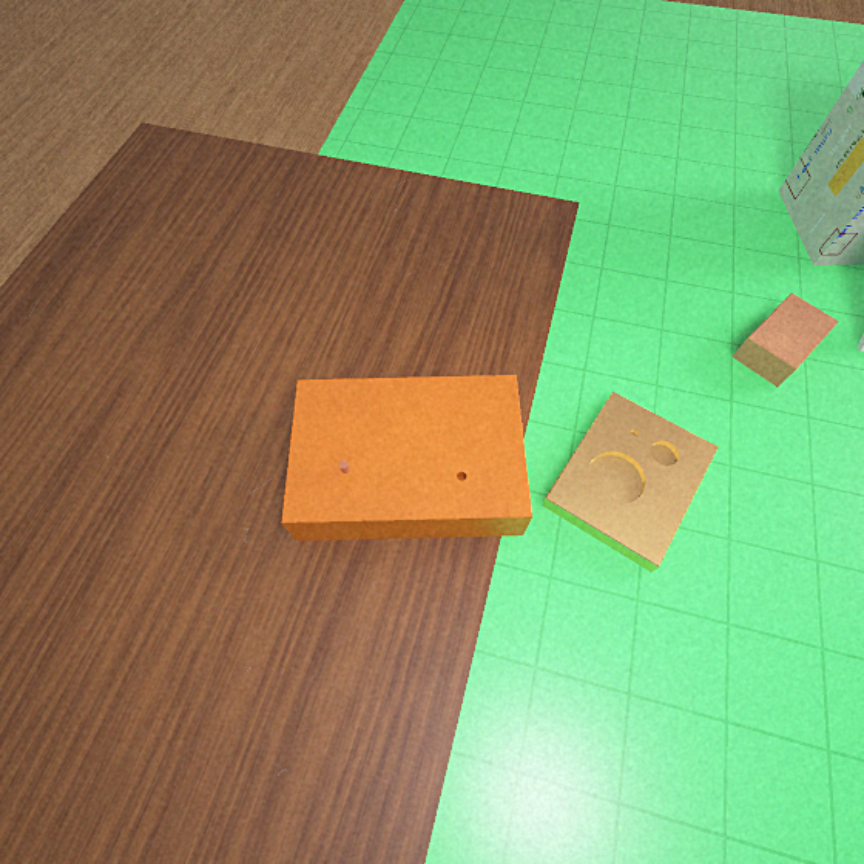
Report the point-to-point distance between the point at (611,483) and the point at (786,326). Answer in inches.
Around 6 in

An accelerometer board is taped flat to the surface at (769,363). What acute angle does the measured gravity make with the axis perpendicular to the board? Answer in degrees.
Around 89°

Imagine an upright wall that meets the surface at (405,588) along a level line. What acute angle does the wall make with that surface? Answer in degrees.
Around 90°

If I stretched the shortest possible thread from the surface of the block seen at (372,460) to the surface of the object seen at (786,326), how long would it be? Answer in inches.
Around 6 in

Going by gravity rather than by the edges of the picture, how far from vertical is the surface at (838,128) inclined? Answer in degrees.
Around 0°

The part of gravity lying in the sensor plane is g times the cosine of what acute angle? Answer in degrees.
Around 63°

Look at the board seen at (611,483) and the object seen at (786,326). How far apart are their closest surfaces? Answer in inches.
Around 3 in

